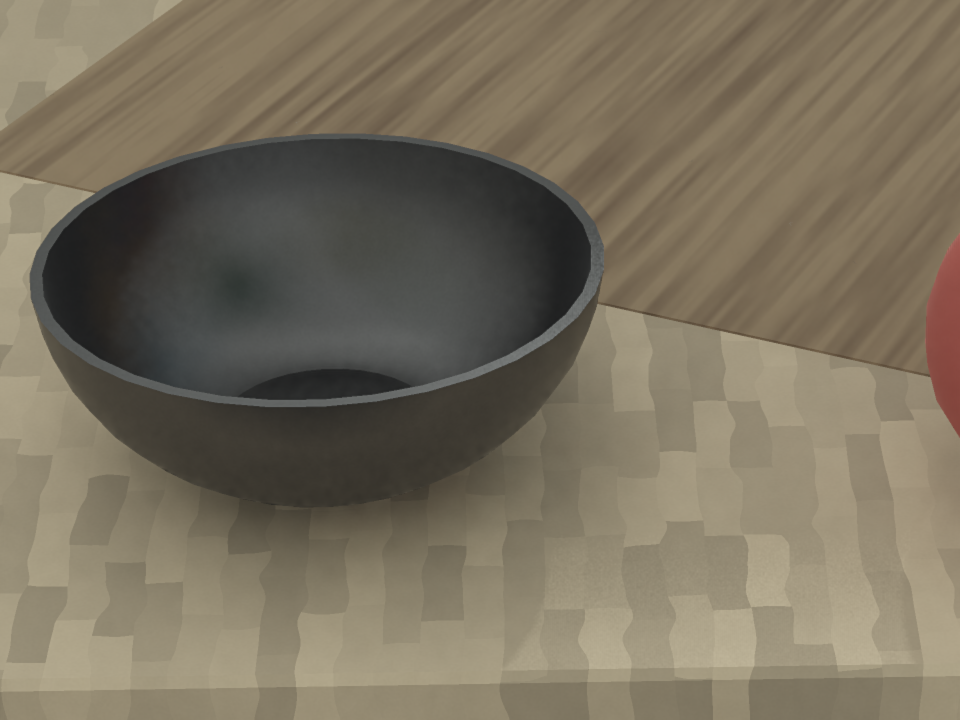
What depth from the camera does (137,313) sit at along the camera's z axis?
0.82 meters

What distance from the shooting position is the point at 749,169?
92.9 centimetres

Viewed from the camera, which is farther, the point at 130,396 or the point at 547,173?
the point at 547,173

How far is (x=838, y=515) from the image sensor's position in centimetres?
77.6

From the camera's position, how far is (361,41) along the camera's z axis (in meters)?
1.01

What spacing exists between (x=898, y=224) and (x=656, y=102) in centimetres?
10.0

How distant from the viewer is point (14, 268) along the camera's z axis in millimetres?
891

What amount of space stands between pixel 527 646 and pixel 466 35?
32.2 cm

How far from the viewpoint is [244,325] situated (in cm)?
83.9

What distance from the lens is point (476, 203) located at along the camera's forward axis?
32.91 inches

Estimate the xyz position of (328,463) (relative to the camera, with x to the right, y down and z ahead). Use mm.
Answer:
(-34, 23, 741)

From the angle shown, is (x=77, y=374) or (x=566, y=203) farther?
(x=566, y=203)

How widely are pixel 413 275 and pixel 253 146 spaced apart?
0.05m

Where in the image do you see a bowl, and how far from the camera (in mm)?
(319,311), 844 mm

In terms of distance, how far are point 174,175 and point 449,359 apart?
0.271 ft

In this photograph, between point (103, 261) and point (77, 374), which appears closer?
point (77, 374)

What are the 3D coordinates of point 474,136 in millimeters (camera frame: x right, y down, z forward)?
(-2, -64, 951)

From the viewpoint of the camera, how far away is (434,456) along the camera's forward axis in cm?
75.1
